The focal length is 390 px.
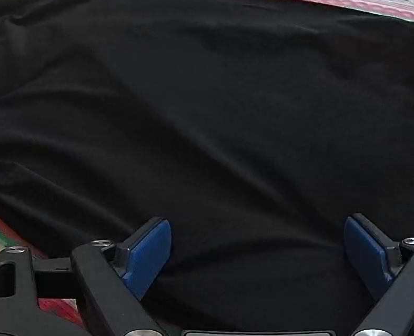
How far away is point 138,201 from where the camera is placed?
7.11 inches

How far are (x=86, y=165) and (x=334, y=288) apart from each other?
13.6 centimetres

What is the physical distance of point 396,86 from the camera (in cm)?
21.2

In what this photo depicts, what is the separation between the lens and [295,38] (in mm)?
266

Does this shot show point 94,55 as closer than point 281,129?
No

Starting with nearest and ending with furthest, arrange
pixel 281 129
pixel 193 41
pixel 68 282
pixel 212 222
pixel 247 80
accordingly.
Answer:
pixel 68 282 < pixel 212 222 < pixel 281 129 < pixel 247 80 < pixel 193 41

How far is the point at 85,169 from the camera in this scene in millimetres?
199

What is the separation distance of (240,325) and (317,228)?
52 millimetres

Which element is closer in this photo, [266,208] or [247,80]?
[266,208]

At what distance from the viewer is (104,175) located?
0.636ft

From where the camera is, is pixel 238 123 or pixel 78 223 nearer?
pixel 78 223

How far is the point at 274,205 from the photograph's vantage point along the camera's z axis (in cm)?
16.9

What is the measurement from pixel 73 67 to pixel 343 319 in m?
0.257

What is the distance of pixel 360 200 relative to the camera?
161 mm

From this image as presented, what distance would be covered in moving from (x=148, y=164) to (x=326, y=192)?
0.291ft

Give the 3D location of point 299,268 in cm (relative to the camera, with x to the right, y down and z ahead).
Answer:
(3.4, 3.9, 14.5)

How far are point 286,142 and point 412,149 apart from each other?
2.52 inches

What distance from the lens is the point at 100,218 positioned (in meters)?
0.173

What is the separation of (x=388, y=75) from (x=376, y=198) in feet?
0.339

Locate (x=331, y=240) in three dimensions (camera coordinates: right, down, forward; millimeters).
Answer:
(49, 30, 151)

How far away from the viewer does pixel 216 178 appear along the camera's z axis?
18.6cm

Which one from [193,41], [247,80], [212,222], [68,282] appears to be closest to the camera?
[68,282]

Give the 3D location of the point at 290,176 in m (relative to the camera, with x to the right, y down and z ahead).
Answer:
(0.039, 0.004, 0.178)
